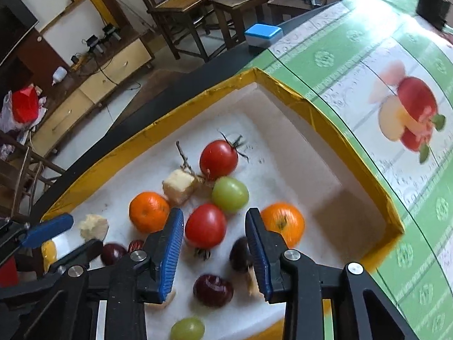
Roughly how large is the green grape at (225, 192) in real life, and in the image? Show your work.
Physical size ≈ 2.7 cm
Opposite edges: (214, 187), (246, 203)
Apparent size = sqrt((246 - 214)^2 + (203 - 187)^2) = 36 px
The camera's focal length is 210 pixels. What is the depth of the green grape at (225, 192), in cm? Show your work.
Distance from the camera = focal length * physical size / apparent size = 210 * 2.7 / 36 = 15.8 cm
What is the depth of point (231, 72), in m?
0.243
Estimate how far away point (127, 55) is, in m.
1.345
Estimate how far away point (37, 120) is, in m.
1.269
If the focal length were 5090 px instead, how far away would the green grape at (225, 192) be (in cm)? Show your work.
Distance from the camera = focal length * physical size / apparent size = 5090 * 2.7 / 36 = 381.8 cm
